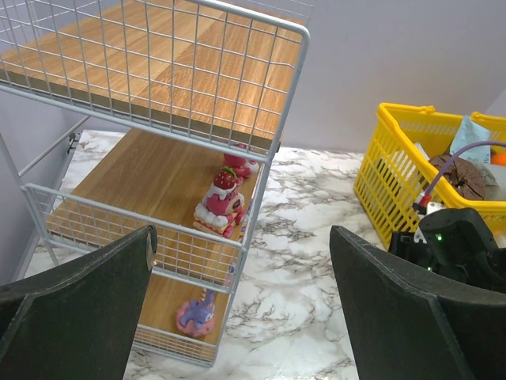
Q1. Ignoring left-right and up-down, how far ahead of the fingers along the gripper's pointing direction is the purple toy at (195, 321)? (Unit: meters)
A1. 0.069

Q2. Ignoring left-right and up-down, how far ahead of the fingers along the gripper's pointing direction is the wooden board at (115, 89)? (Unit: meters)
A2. 0.096

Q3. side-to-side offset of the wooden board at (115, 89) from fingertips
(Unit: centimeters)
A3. 8.3 to the left

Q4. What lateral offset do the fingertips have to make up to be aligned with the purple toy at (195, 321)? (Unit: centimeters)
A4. 8.3 to the left

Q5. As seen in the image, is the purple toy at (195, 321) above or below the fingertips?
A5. below

